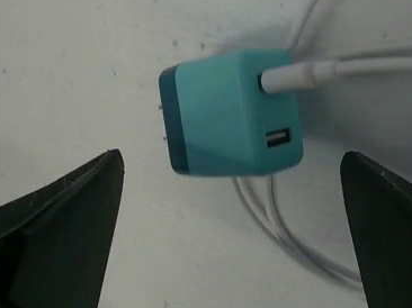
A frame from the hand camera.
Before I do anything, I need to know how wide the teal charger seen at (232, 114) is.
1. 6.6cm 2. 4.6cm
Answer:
2.
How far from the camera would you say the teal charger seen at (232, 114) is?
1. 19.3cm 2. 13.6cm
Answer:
2.
